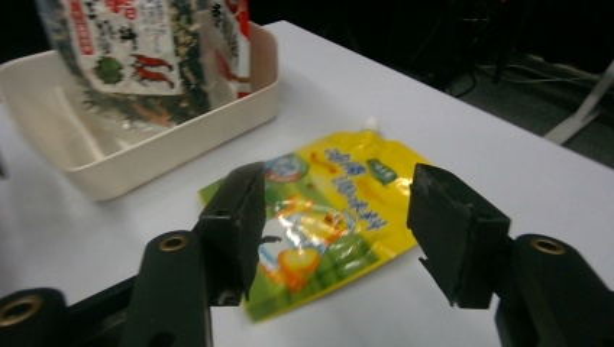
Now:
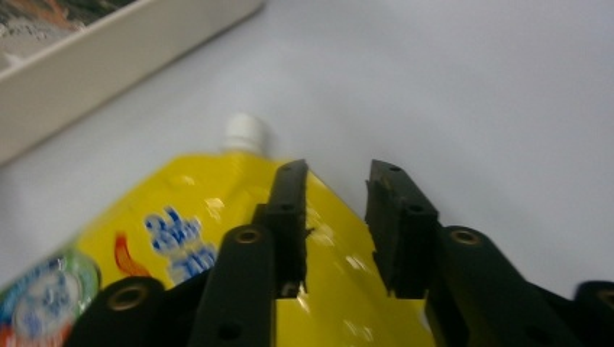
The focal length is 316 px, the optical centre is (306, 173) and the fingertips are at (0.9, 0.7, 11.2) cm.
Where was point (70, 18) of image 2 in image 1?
[170, 119]
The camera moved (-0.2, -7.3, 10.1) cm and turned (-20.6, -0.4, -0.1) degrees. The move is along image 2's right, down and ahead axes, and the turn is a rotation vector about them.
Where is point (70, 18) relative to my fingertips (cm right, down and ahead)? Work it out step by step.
Match in image 1: (170, 119)
Lens distortion: small
Corrected for the turn = (170, 119) rotated by (20.6, 0.4, 0.1) degrees = (154, -12)
Parallax in x = 154 − 70 = 84 px
Pixels from centre = 154 − 306 = -152 px
Depth = (focal length × move right − pixels from centre × move ahead) / parallax = (316 × (-0.2) − (-152) × 10.1) / 84 = (-63.2 − (-1535.2)) / 84 = 1472 / 84 = 17.5 cm
Right of the camera ≈ -13.2 cm
Down from the camera ≈ -8.7 cm
From the fingertips = (right, down, depth) − fingertips = (-13.2, -8.7, 17.5) − (0.9, 0.7, 11.2) = (-14.1, -9.4, 6.3) cm
Would closing now pinch that exact spot? no
